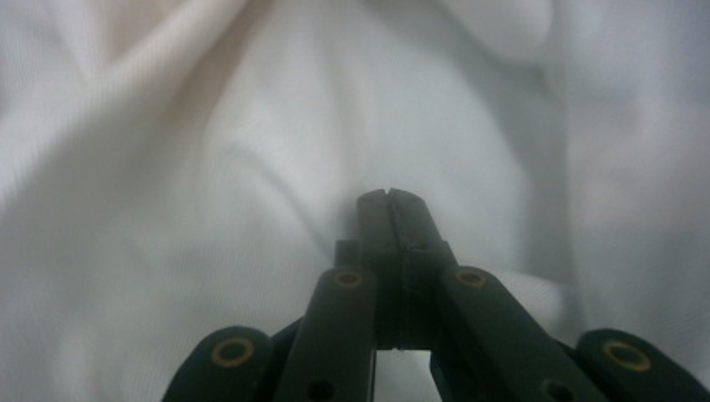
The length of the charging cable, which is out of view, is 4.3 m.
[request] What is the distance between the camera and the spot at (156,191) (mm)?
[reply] 138
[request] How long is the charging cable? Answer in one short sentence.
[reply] The charging cable is 4.3 m long.
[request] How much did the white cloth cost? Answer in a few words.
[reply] Can't tell from the photo.
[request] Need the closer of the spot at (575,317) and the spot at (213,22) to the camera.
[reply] spot at (575,317)
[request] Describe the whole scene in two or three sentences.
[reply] A dark gripper reaches in from the bottom of the view, with its two fingers closed together. Behind it, white cloth with soft folds and shadows fills the rest of the picture.
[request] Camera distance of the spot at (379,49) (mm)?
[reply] 150
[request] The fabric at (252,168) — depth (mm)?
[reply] 139
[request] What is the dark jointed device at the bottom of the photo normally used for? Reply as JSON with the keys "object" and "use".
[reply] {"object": "gripper", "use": "grasping and holding objects"}
